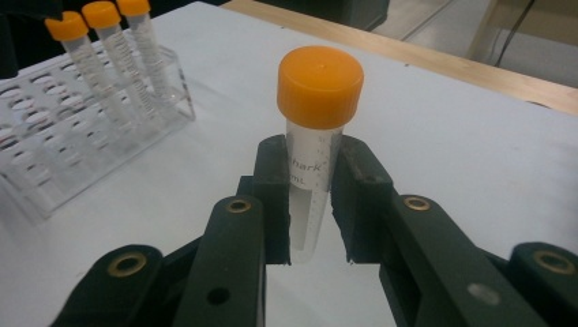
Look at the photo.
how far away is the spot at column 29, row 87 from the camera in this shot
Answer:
around 22.6 centimetres
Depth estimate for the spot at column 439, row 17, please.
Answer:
around 213.3 centimetres
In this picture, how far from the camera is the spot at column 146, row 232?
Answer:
around 22.1 centimetres
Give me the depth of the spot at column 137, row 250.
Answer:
around 6.1 centimetres
